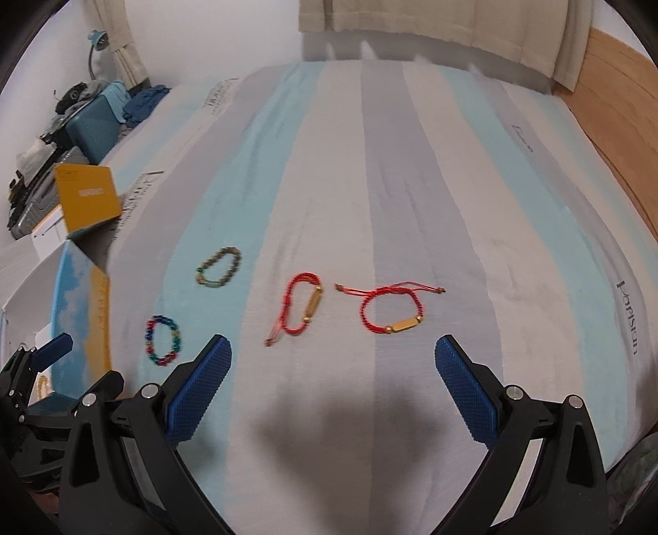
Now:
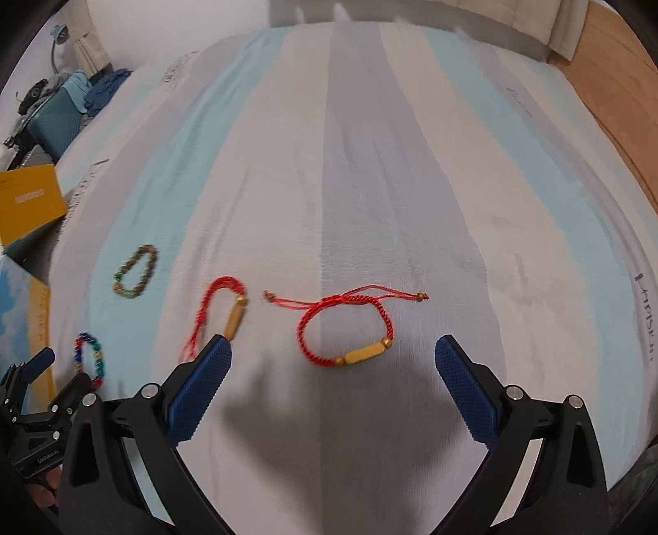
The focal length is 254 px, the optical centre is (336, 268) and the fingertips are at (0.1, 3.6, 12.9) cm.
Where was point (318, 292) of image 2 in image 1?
[373, 285]
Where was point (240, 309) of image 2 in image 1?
[318, 295]
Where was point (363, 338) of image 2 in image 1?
[403, 315]
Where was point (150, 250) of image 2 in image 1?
[233, 251]
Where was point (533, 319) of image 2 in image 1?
[526, 314]
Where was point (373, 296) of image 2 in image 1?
[409, 289]
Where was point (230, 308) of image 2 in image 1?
[309, 295]
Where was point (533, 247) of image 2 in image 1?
[524, 262]
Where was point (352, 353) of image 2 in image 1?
[397, 324]
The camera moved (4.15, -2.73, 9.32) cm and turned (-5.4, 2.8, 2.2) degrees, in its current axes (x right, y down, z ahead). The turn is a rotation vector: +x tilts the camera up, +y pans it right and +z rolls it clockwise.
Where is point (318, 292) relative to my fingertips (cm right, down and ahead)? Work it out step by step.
Same point in image 1: (373, 285)
Lens distortion: small
With the camera's turn undone = (373, 285) rotated by (5.4, -2.8, -2.2) degrees = (361, 260)
Parallax in x = 361 - 318 = 43 px
Pixels from centre = 361 - 336 = 25 px
Depth = (focal length × move right - pixels from centre × move ahead) / parallax = (254 × 4.15 - 25 × 9.32) / 43 = (1054.1 - 233) / 43 = 821.1 / 43 = 19.1 cm
Right of the camera = (x - centre x) × depth / focal length = (318 - 336) × 19.1 / 254 = -1.4 cm
Down from the camera = (y - centre y) × depth / focal length = (292 - 268) × 19.1 / 254 = 1.8 cm
Offset = (right, down, depth) - fingertips = (-1.4, 1.8, 19.1) - (0.1, 3.6, 12.9) = (-1.5, -1.8, 6.2) cm
Would closing now pinch that exact spot? no
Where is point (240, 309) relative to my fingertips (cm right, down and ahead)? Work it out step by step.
Same point in image 1: (318, 295)
Lens distortion: too large to triangulate
Depth ≈ 18.3 cm
Right of the camera ≈ -7.4 cm
Down from the camera ≈ 3.2 cm
Offset = (right, down, depth) - fingertips = (-7.4, 3.2, 18.3) - (0.1, 3.6, 12.9) = (-7.5, -0.4, 5.4) cm
Would closing now pinch that exact spot? no
